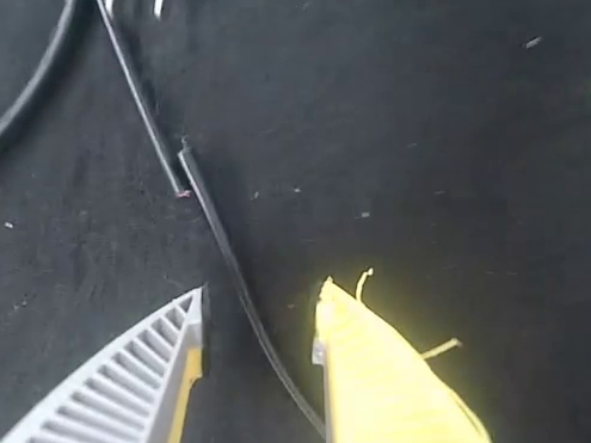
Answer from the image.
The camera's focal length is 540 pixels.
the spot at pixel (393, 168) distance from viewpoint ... 14.9 cm
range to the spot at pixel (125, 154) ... 13.9 cm
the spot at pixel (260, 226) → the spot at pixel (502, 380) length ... 7.8 cm
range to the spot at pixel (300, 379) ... 14.3 cm
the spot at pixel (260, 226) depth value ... 14.3 cm
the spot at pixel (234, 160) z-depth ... 14.3 cm
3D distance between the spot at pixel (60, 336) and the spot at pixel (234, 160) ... 6.3 cm
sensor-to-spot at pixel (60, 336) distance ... 13.5 cm
